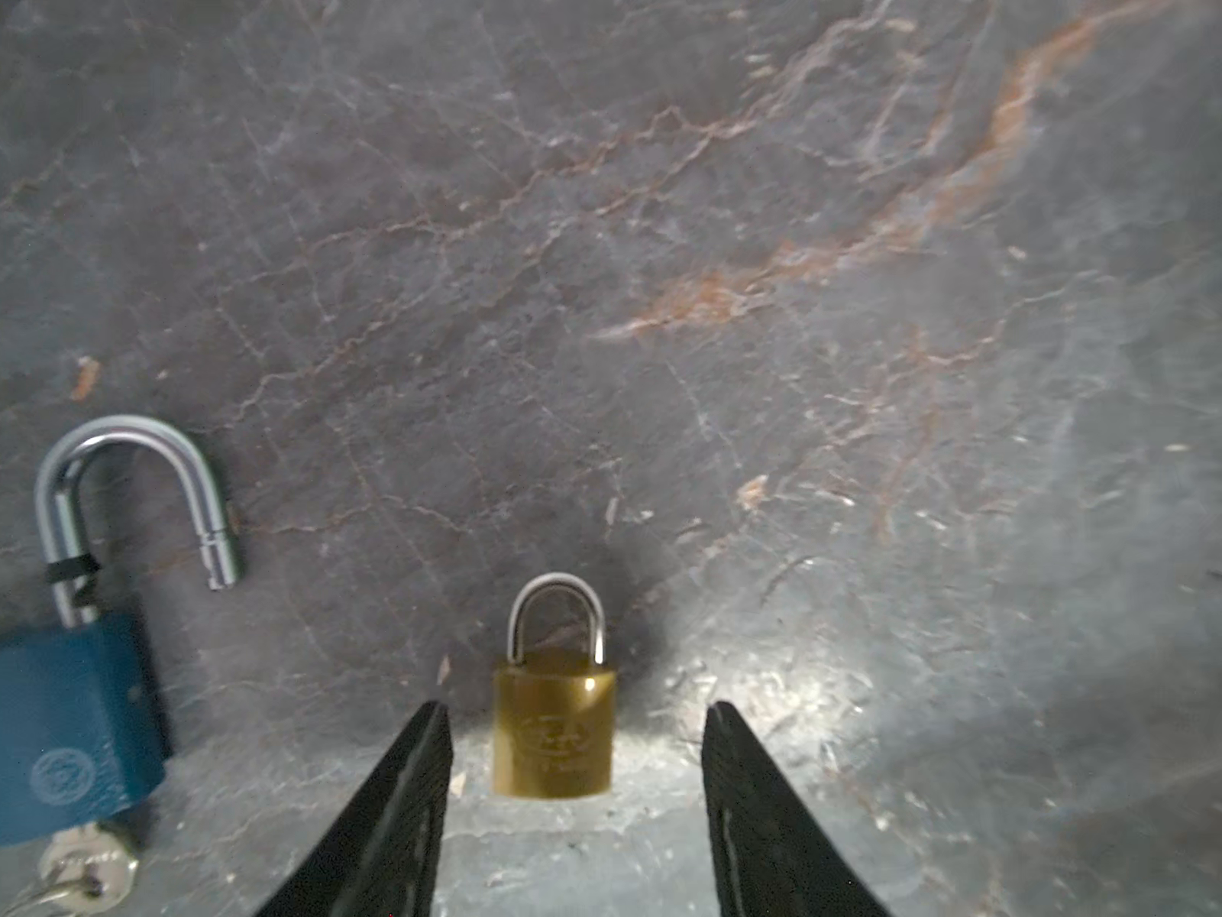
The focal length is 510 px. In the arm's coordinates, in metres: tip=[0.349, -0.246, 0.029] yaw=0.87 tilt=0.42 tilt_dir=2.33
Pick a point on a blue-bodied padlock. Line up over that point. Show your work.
Blue-bodied padlock: at (31, 708)
Where the gripper would land: (566, 713)
Offset right in the picture ≈ -0.101 m
Offset up in the picture ≈ 0.004 m
Picture right, in the arm's axes = (cos(yaw), sin(yaw)) = (cos(0.87), sin(0.87)) = (0.645, 0.764)
Picture up, in the arm's axes = (-sin(yaw), cos(yaw)) = (-0.764, 0.645)
Move = offset right * picture right + offset up * picture up = -0.101 * (0.645, 0.764) + 0.004 * (-0.764, 0.645) = (-0.068, -0.075) m
Goal = tip + move = (0.349, -0.246) + (-0.068, -0.075) = (0.281, -0.321) m
Length of the move = sqrt((-0.068)^2 + (-0.075)^2) = 0.101 m
Lined up already (within 0.02 m)? 0.101 >= 0.02, so no
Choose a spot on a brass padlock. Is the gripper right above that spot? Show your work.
Brass padlock: at (551, 685)
Where the gripper would land: (566, 713)
Offset right in the picture ≈ -0.004 m
Offset up in the picture ≈ 0.006 m
Picture right, in the arm's axes = (cos(yaw), sin(yaw)) = (cos(0.87), sin(0.87)) = (0.645, 0.764)
Picture up, in the arm's axes = (-sin(yaw), cos(yaw)) = (-0.764, 0.645)
Move = offset right * picture right + offset up * picture up = -0.004 * (0.645, 0.764) + 0.006 * (-0.764, 0.645) = (-0.007, 0.001) m
Goal = tip + move = (0.349, -0.246) + (-0.007, 0.001) = (0.342, -0.245) m
Length of the move = sqrt((-0.007)^2 + 0.001^2) = 0.007 m
Lined up (within 0.02 m)? 0.007 < 0.02, so yes
